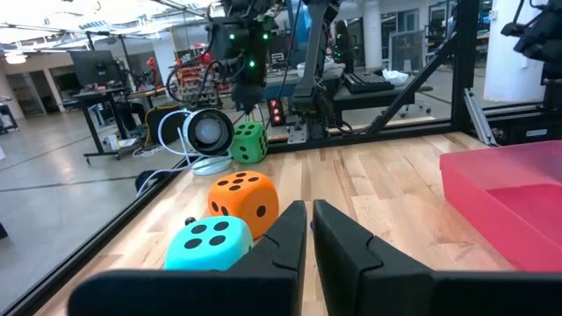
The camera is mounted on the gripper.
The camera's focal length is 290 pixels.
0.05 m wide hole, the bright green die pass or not No
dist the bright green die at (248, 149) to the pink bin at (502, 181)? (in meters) 0.497 m
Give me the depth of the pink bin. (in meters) 0.443 m
